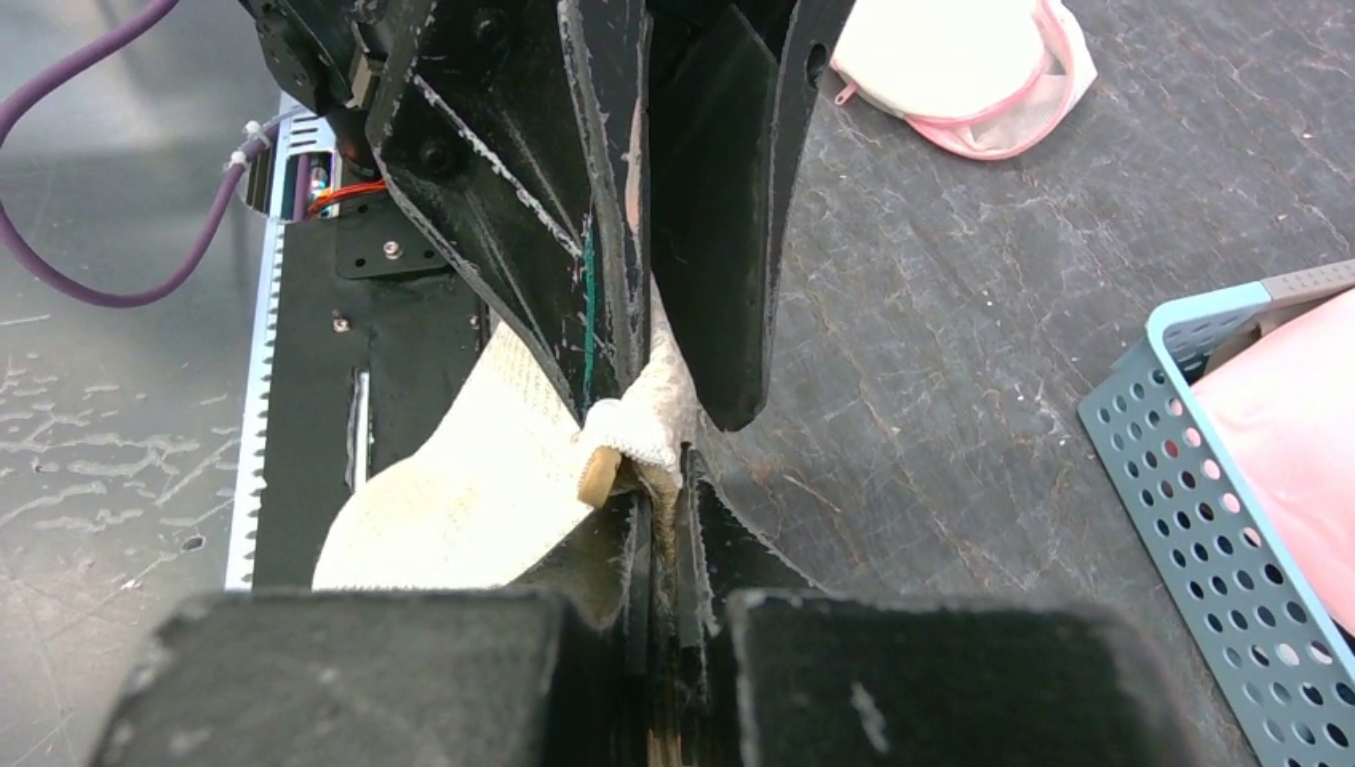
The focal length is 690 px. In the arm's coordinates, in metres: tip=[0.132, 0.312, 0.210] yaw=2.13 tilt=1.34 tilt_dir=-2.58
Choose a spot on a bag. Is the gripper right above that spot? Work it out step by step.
Bag: at (647, 419)
Where the gripper would land: (667, 602)
Offset right in the picture ≈ -0.003 m
Offset up in the picture ≈ -0.003 m
Picture right, in the arm's axes = (cos(yaw), sin(yaw)) = (cos(2.13), sin(2.13)) = (-0.531, 0.848)
Picture up, in the arm's axes = (-sin(yaw), cos(yaw)) = (-0.848, -0.531)
Move = offset right · picture right + offset up · picture up = -0.003 · (-0.531, 0.848) + (-0.003) · (-0.848, -0.531) = (0.004, -0.001) m
New position = tip + move = (0.132, 0.312) + (0.004, -0.001) = (0.136, 0.311) m
Distance to move = √(0.004² + (-0.001)²) = 0.004 m
Lined up (within 0.02 m)? 0.004 < 0.02, so yes
